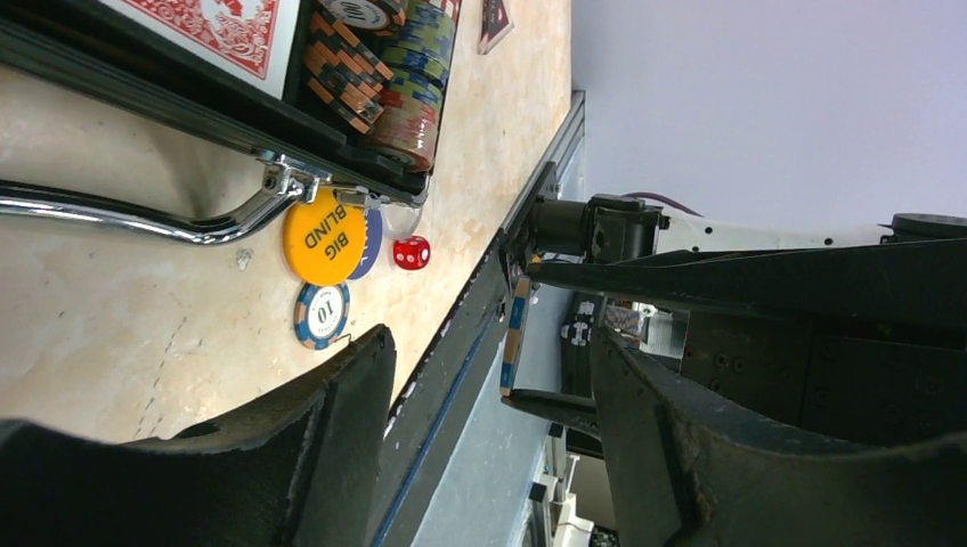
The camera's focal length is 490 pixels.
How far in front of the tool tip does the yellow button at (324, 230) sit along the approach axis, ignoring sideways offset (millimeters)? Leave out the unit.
83

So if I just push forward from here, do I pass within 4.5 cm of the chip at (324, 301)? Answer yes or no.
no

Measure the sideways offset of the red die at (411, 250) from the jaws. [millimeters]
50 left

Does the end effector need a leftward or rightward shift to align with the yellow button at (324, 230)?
left

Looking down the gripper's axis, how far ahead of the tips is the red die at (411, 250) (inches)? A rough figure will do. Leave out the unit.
5

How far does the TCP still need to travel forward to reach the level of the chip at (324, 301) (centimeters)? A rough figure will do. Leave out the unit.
7

